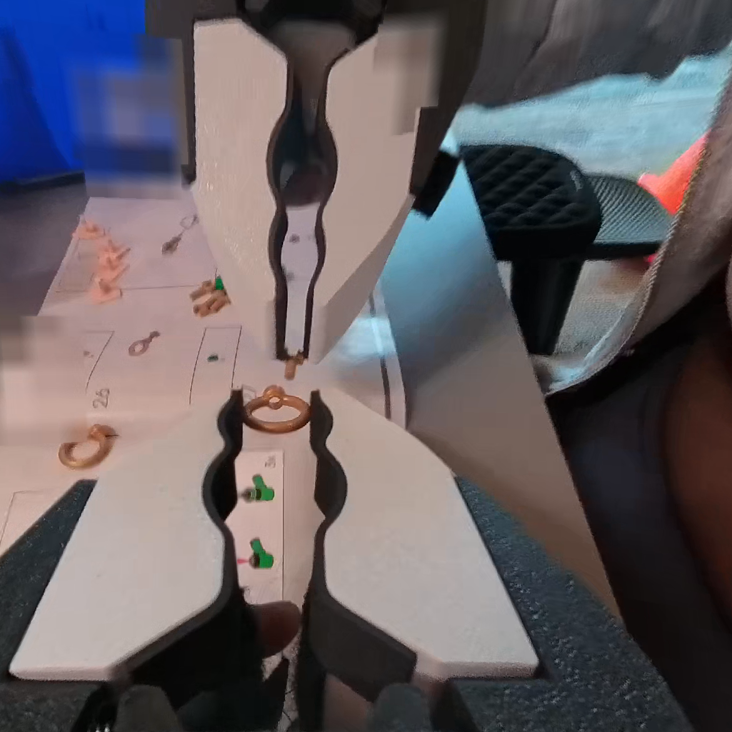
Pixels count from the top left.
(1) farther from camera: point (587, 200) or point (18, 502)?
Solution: Point (587, 200)
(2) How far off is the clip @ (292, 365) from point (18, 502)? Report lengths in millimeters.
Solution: 118 mm
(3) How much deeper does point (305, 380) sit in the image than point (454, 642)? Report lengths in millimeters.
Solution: 151 mm
